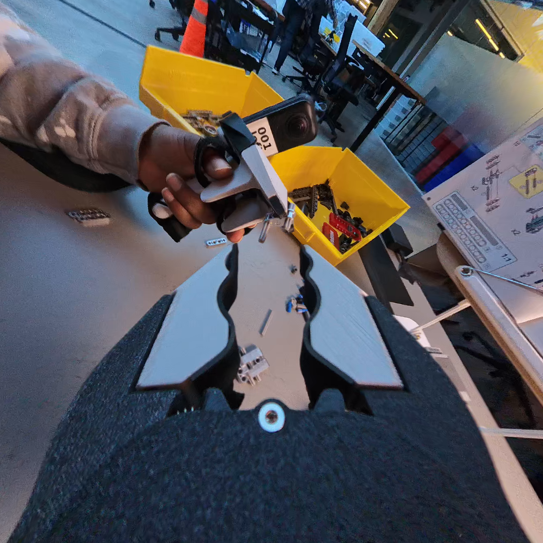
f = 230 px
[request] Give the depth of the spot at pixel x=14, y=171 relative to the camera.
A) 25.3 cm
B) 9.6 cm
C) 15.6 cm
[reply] A
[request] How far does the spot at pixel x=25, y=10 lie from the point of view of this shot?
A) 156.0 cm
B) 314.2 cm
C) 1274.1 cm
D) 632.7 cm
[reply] A
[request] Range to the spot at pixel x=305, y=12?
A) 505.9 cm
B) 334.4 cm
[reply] B
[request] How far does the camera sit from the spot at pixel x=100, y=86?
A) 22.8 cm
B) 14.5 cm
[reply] A
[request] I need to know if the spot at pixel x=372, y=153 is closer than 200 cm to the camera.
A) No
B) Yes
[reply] A
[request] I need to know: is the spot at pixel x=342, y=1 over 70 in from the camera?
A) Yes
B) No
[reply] A
